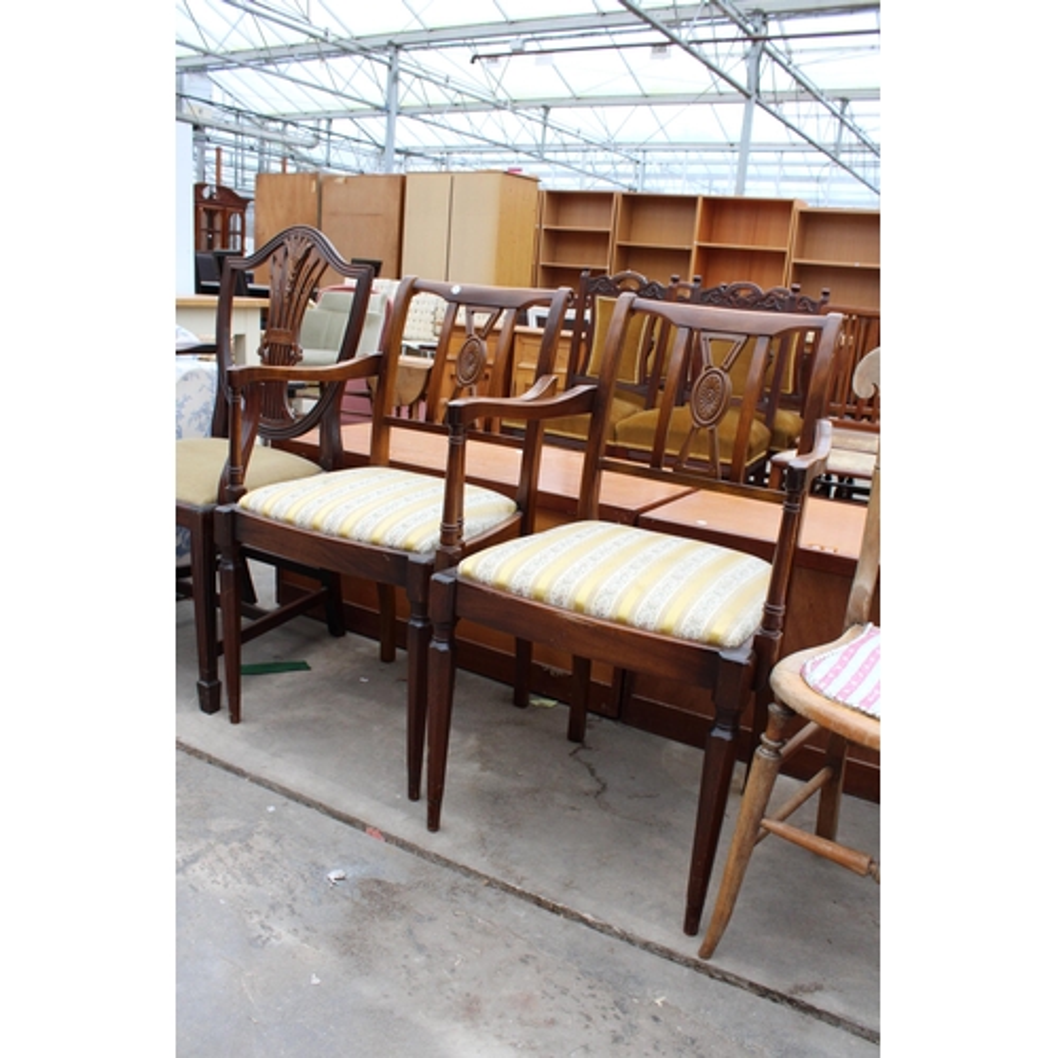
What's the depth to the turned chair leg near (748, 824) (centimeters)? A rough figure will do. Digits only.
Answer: 204
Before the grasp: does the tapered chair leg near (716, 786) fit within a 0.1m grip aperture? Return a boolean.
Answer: true
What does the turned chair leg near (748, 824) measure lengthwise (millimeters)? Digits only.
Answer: 371
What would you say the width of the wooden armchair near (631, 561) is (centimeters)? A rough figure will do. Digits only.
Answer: 55
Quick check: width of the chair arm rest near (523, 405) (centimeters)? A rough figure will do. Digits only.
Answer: 4
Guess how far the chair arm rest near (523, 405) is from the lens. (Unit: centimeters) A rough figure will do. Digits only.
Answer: 239
